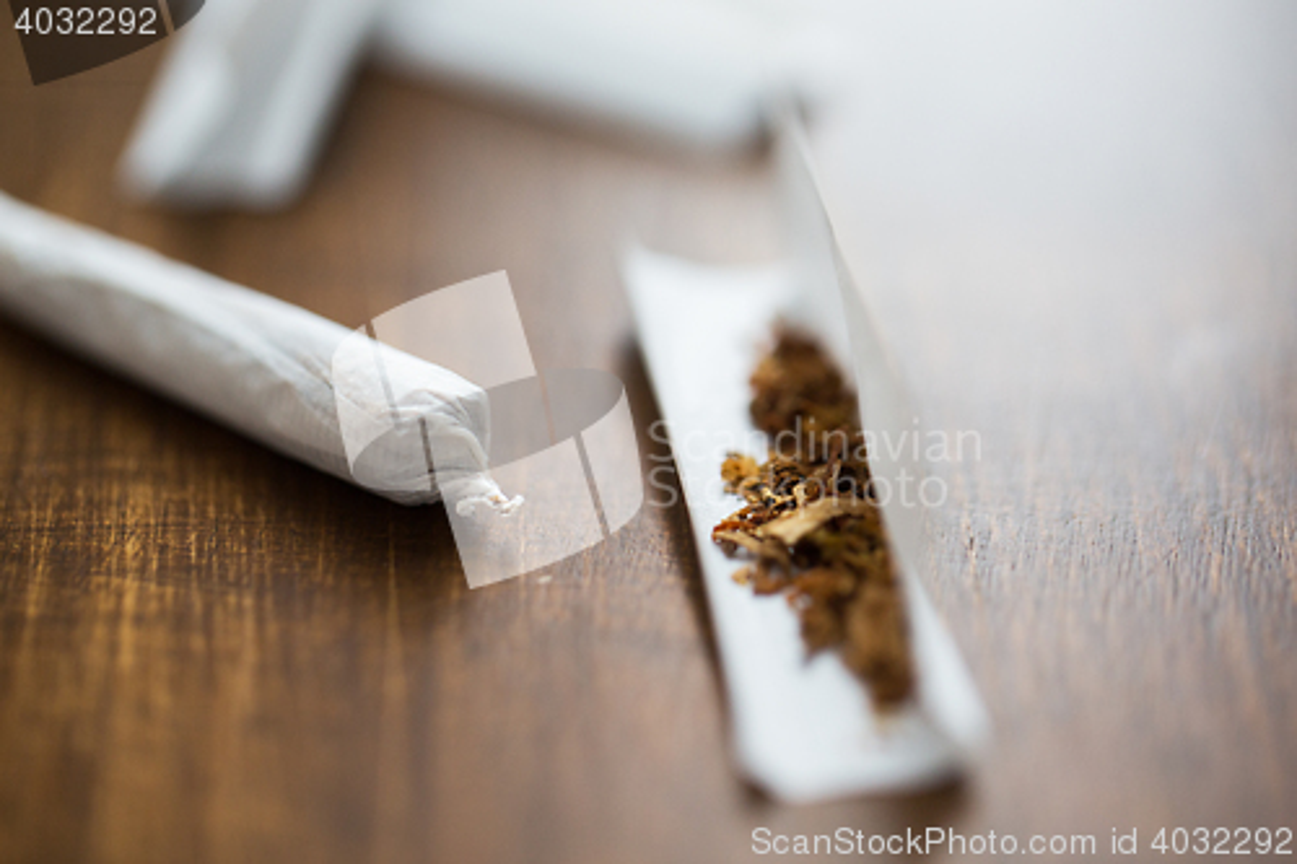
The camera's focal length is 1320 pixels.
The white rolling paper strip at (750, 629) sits 0.131m from the camera.
